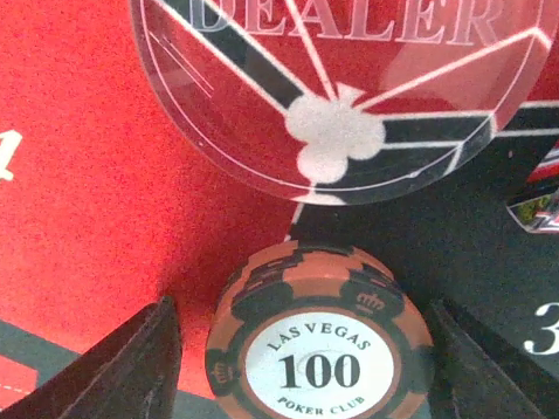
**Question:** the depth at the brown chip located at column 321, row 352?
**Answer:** 3.1 in

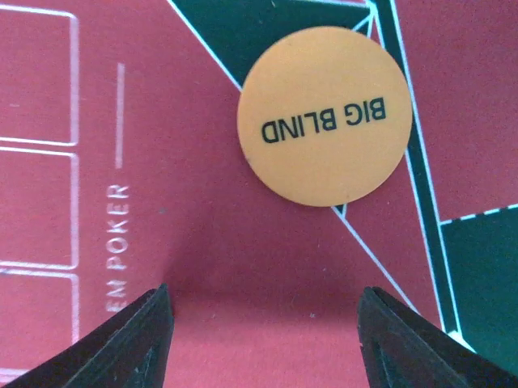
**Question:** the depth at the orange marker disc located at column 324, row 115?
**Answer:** 3.5 in

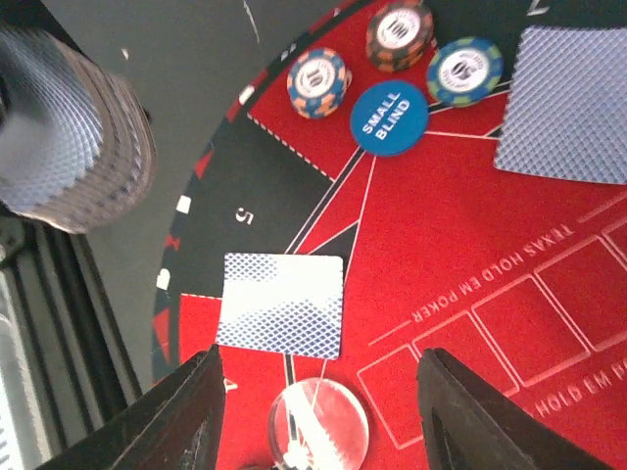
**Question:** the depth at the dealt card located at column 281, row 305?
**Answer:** 9.8 in

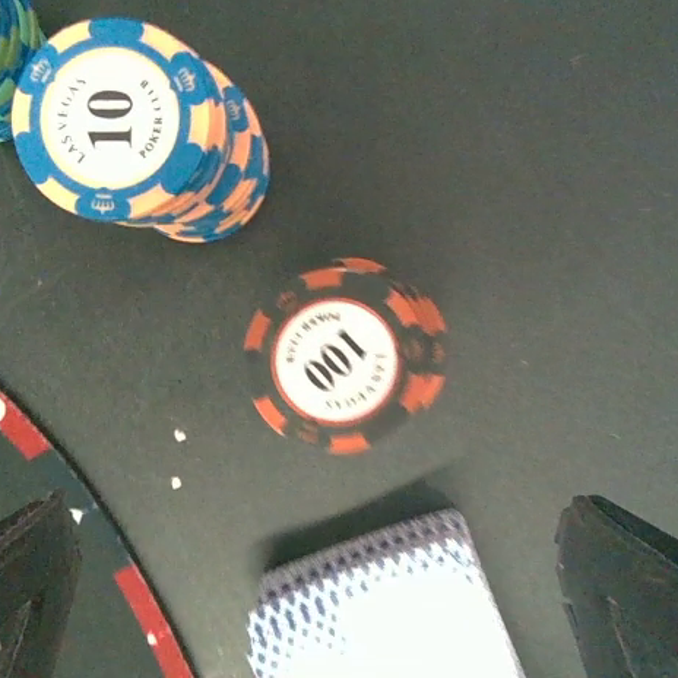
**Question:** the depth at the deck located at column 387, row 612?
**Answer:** 5.8 in

